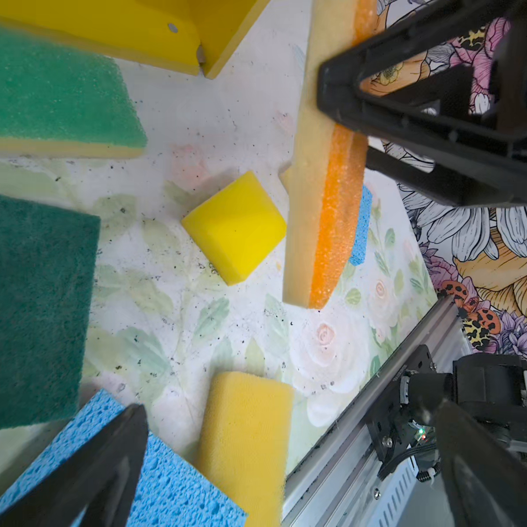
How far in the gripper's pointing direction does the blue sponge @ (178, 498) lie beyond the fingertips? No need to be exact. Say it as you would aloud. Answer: four centimetres
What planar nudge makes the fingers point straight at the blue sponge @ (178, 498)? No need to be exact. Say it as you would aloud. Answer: seven centimetres to the left and eleven centimetres down
